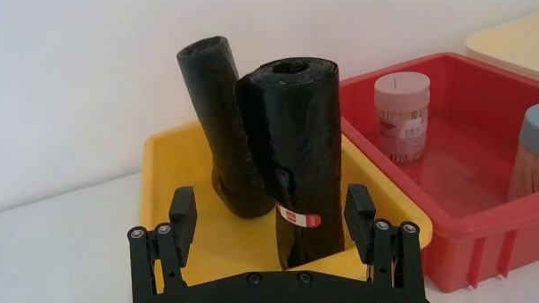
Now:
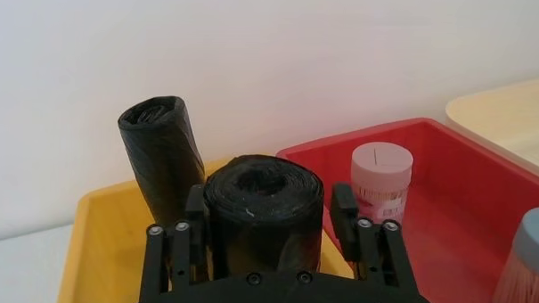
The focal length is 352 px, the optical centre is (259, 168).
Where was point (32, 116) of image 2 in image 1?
[104, 74]
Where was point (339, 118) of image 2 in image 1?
[364, 60]
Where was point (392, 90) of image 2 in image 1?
[413, 29]
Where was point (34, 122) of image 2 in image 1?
[106, 80]
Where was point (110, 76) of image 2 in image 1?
[163, 35]
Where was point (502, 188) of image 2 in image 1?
[518, 102]
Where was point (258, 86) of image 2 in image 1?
[288, 34]
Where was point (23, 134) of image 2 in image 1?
[98, 91]
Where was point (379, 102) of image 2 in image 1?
[400, 42]
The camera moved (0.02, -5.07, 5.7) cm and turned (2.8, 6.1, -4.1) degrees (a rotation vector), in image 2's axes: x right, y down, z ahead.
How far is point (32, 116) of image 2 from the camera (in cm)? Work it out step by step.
Same point in image 1: (104, 74)
Lens distortion: small
Without the rotation = (104, 74) rotated by (-2.8, -6.1, 4.1) degrees = (66, 75)
Disparity in y = 75 - 116 = -41 px
Pixels from centre = 75 - 168 = -93 px
Depth = (focal length · move down - pixels from centre · move ahead) / disparity = (352 · (-5.07) - (-93) · 5.7) / (-41) = (-1784.64 - (-530.1)) / (-41) = -1254.54 / (-41) = 30.6 cm
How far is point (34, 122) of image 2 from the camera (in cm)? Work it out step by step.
Same point in image 1: (106, 80)
Lens distortion: small
Without the rotation = (106, 80) rotated by (-2.8, -6.1, 4.1) degrees = (68, 81)
Disparity in y = 81 - 122 = -41 px
Pixels from centre = 81 - 168 = -87 px
Depth = (focal length · move down - pixels from centre · move ahead) / disparity = (352 · (-5.07) - (-87) · 5.7) / (-41) = (-1784.64 - (-495.9)) / (-41) = -1288.74 / (-41) = 31.4 cm
